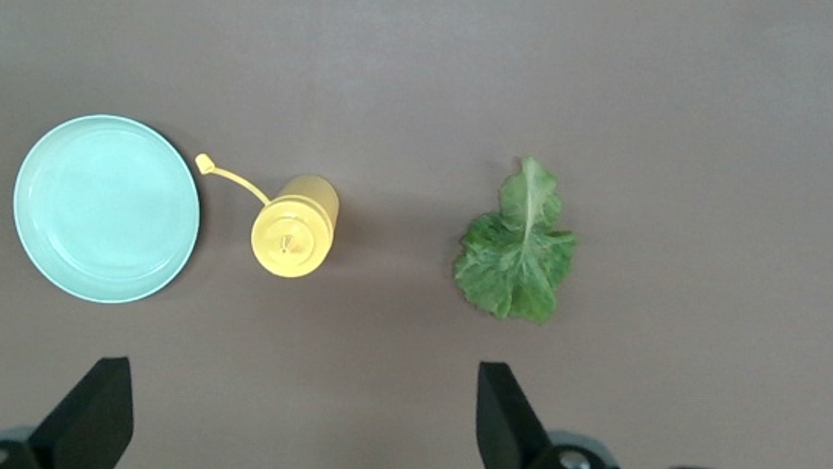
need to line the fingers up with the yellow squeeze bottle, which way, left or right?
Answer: left
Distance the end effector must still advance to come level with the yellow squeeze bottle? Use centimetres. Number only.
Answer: 28.5
